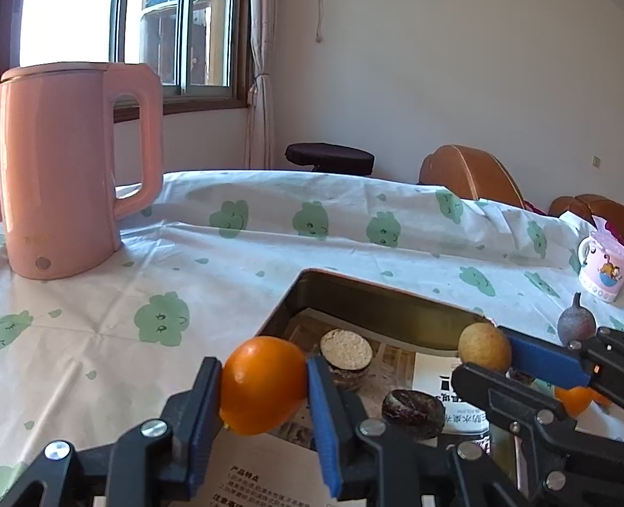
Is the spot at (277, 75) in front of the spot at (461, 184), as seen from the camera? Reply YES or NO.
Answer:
NO
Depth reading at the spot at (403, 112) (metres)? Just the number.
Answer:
2.27
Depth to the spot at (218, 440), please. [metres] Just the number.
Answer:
0.15
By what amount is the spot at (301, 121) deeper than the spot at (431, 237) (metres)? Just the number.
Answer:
2.02
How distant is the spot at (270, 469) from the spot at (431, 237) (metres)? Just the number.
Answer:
0.35
